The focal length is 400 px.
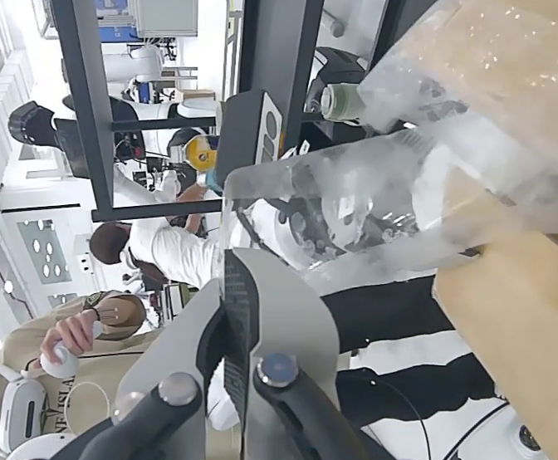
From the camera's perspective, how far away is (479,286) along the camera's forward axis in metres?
0.253

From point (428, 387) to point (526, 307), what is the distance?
2.458 ft

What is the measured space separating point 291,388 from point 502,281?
204 mm

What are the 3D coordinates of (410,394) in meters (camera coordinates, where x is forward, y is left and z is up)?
(0.870, -0.284, -0.359)

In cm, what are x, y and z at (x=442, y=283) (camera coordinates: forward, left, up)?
(28.3, -11.3, -3.8)

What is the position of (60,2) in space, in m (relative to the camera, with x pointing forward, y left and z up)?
(0.452, 0.255, 0.267)

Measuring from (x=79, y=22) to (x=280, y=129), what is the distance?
1.096ft

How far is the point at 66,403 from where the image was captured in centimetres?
72.8

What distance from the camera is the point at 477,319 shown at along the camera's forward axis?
255 mm

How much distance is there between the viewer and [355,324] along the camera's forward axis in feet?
2.785

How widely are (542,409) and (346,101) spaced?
31.44 inches

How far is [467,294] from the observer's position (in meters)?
0.261

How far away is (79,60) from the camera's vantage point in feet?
1.622

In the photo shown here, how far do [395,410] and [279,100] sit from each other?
68.1 centimetres

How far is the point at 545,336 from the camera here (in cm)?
21.4

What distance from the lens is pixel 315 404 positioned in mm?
75

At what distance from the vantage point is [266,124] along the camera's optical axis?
0.706m

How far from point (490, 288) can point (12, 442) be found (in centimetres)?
85.2
